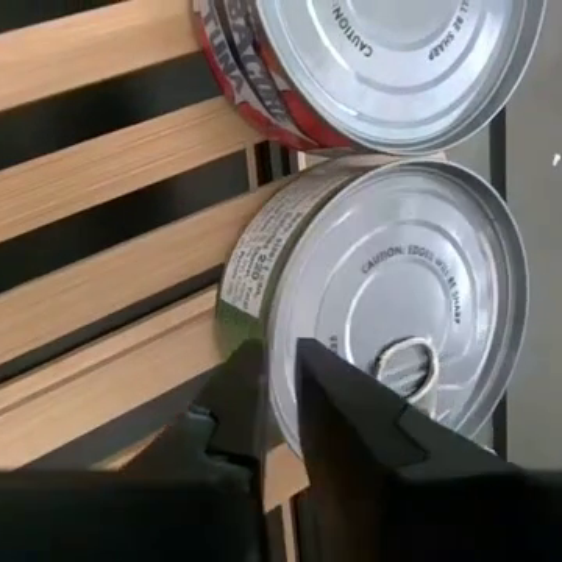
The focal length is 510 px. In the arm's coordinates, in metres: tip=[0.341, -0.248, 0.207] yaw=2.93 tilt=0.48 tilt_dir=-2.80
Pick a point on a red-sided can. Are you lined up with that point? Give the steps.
Red-sided can: at (389, 63)
Going straight down, the gripper lands at: (206, 334)
Offset right in the image ≈ 0.029 m
Offset up in the image ≈ 0.067 m
Image right, in the arm's axes = (cos(yaw), sin(yaw)) = (cos(2.93), sin(2.93)) = (-0.978, 0.210)
Image up, in the arm's axes = (-sin(yaw), cos(yaw)) = (-0.210, -0.978)
Move = offset right × image right + offset up × image up = 0.029 × (-0.978, 0.210) + 0.067 × (-0.210, -0.978) = (-0.042, -0.059) m
Goal = tip + move = (0.341, -0.248) + (-0.042, -0.059) = (0.299, -0.307) m
Distance to move = √((-0.042)² + (-0.059)²) = 0.072 m
Lined up (within 0.02 m)? 0.072 ≥ 0.02, so no
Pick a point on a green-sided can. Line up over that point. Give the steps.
Green-sided can: at (397, 305)
Going straight down, the gripper lands at: (206, 334)
Offset right in the image ≈ 0.041 m
Offset up in the image ≈ 0.010 m
Image right, in the arm's axes = (cos(yaw), sin(yaw)) = (cos(2.93), sin(2.93)) = (-0.978, 0.210)
Image up, in the arm's axes = (-sin(yaw), cos(yaw)) = (-0.210, -0.978)
Move = offset right × image right + offset up × image up = 0.041 × (-0.978, 0.210) + 0.010 × (-0.210, -0.978) = (-0.042, -0.001) m
Goal = tip + move = (0.341, -0.248) + (-0.042, -0.001) = (0.299, -0.249) m
Distance to move = √((-0.042)² + (-0.001)²) = 0.042 m
Lined up already (within 0.02 m)? 0.042 ≥ 0.02, so no
